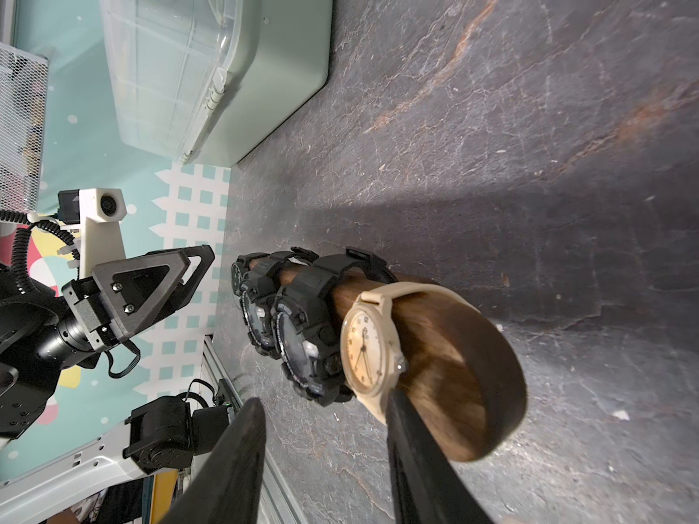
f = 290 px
(1) Determine whether the surface at 525,215 is located at a distance greater than 7.6 cm from the camera.
Solution: Yes
(2) For the log: distance between the surface at 49,389 and the surface at 229,334, in centimetres? Just the number.
Solution: 30.7
(3) What's the camera depth reading for the surface at 370,191, in centimetres? Just the number.
Solution: 26.3
(4) Which is the more faraway one, the surface at 229,334 or the surface at 596,297?
Solution: surface at 229,334
(5) Which is the more distant of the surface at 307,233 and the surface at 437,437?
Solution: surface at 307,233
(6) Depth reading at the surface at 49,389, in centimetres? Just the number.
Solution: 28.4
(7) How far does the surface at 370,191 sit from the surface at 596,297, in centimetres? Just the number.
Solution: 16.9
